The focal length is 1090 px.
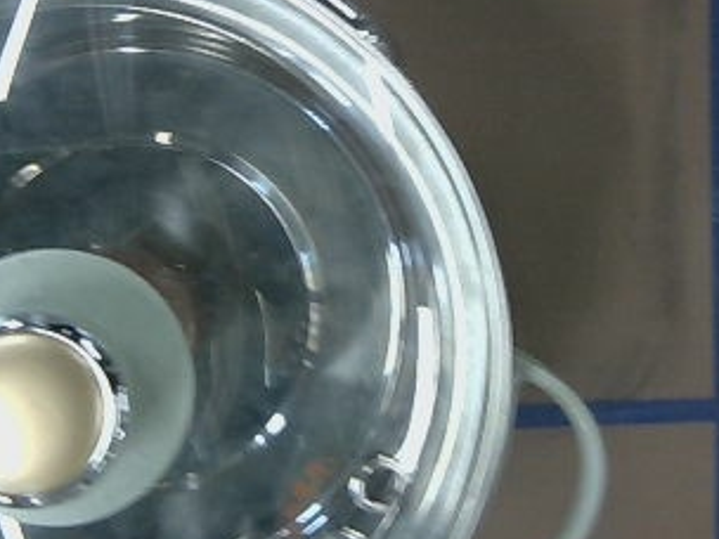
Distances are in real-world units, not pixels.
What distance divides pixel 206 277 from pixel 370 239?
0.234ft

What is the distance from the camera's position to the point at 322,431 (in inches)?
14.74

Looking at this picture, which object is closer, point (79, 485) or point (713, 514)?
point (79, 485)

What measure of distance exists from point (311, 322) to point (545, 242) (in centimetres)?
11.0

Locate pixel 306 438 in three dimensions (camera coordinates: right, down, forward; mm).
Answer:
(-18, 57, 377)

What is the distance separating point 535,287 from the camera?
0.442m

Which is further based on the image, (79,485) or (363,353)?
(363,353)

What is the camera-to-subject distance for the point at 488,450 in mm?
315

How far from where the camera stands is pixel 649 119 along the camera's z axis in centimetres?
43.5

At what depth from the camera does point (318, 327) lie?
1.265 feet

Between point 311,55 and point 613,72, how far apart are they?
6.73 inches

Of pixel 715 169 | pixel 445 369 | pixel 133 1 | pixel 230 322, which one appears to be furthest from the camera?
pixel 715 169

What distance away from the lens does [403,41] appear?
431 mm

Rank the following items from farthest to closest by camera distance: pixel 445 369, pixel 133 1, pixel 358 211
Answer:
pixel 358 211
pixel 445 369
pixel 133 1

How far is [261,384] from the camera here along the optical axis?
0.391 metres

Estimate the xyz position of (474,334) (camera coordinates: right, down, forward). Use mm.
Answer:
(33, 18, 314)

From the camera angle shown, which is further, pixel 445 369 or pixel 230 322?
pixel 230 322

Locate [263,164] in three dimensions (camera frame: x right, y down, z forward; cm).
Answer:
(-3.4, -3.7, 38.5)

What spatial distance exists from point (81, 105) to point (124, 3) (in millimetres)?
81

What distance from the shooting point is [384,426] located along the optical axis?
355mm

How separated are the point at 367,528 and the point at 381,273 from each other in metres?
0.080

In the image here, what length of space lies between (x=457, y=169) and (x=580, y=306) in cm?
15.8

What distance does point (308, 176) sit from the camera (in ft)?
1.216
